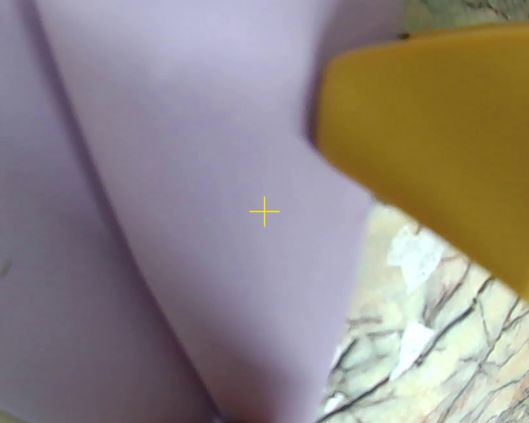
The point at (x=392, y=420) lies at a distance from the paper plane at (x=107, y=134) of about 0.140 m.
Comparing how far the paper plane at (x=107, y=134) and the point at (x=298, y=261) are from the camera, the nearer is the paper plane at (x=107, y=134).
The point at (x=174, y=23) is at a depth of 0.070 m.
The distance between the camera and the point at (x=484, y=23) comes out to 0.134 m.
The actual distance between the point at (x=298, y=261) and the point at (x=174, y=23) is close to 0.054 m.
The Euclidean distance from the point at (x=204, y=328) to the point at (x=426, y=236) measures 0.077 m.
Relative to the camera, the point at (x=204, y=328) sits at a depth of 0.084 m.
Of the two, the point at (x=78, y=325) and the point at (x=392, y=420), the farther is the point at (x=392, y=420).
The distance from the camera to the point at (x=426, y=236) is 0.127 m.
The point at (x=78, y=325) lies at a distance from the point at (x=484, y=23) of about 0.161 m.
